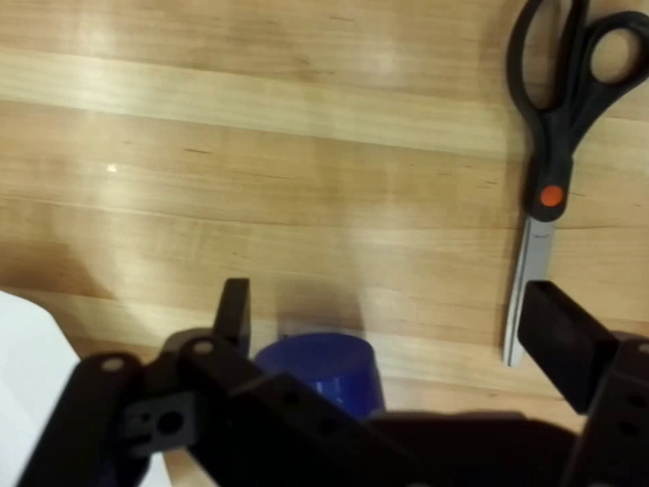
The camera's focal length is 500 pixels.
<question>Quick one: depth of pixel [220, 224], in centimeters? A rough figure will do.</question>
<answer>~27 cm</answer>
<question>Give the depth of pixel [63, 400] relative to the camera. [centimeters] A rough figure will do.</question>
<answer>~9 cm</answer>
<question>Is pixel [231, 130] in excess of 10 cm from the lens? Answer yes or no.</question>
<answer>yes</answer>
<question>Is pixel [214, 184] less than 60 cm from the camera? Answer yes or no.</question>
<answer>yes</answer>
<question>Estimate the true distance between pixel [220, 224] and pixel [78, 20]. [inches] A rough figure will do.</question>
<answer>~5 in</answer>
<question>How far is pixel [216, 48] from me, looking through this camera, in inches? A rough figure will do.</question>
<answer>~10 in</answer>
